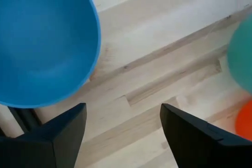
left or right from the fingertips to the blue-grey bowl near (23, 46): left
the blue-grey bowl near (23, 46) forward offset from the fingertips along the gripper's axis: 119 mm
